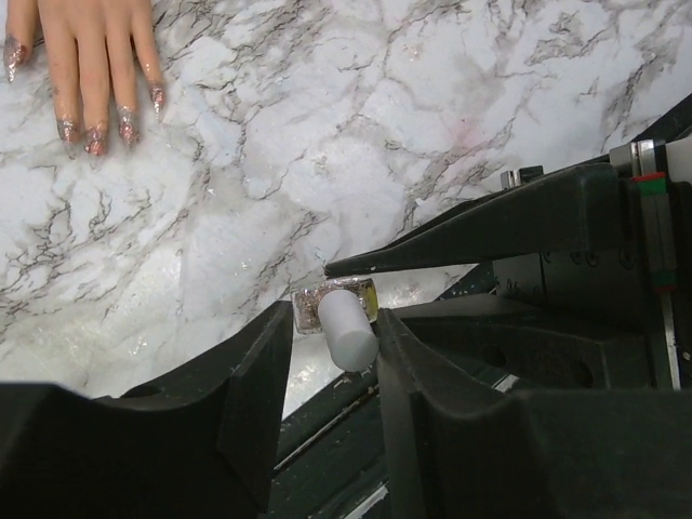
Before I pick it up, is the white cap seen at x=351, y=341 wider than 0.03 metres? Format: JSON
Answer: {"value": false}
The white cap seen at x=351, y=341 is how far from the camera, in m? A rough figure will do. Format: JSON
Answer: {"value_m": 0.13}
